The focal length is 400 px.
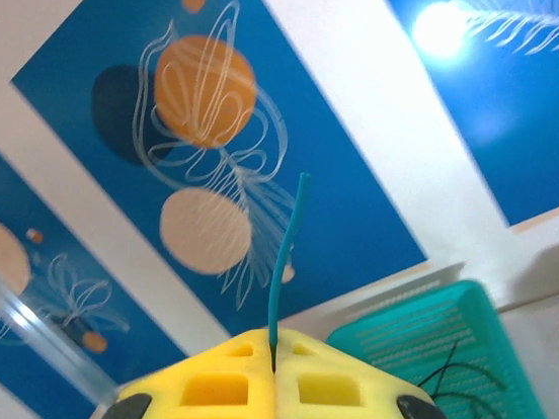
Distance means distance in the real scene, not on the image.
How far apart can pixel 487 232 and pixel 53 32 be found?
0.720 m

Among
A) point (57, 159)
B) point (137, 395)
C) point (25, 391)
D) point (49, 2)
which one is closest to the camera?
point (137, 395)

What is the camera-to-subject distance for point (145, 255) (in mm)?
747

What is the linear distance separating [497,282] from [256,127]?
0.454 meters

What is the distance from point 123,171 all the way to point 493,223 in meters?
0.596

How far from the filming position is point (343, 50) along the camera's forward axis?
52.5 centimetres

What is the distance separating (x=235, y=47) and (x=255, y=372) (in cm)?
54.3

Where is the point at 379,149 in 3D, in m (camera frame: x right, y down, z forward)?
(0.143, -0.087, 0.576)

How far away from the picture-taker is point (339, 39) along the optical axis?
1.705 feet

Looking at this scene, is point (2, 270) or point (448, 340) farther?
point (2, 270)

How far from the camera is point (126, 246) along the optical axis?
74.6cm

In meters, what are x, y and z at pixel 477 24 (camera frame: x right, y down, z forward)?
(0.240, -0.224, 0.485)

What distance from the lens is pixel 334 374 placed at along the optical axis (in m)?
0.071

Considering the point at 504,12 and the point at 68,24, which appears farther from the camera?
the point at 68,24

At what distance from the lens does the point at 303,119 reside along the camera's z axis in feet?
1.892

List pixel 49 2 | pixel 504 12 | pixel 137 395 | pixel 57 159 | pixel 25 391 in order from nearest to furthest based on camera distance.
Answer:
pixel 137 395, pixel 504 12, pixel 49 2, pixel 57 159, pixel 25 391

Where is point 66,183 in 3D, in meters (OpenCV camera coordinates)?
(-0.385, -0.047, 0.704)

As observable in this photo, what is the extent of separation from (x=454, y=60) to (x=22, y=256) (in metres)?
0.864

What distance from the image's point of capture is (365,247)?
0.655 meters

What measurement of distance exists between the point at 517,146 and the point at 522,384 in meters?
0.302

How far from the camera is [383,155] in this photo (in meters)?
0.579

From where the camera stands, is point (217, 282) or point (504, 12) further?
point (217, 282)

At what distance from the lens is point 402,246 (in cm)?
64.2
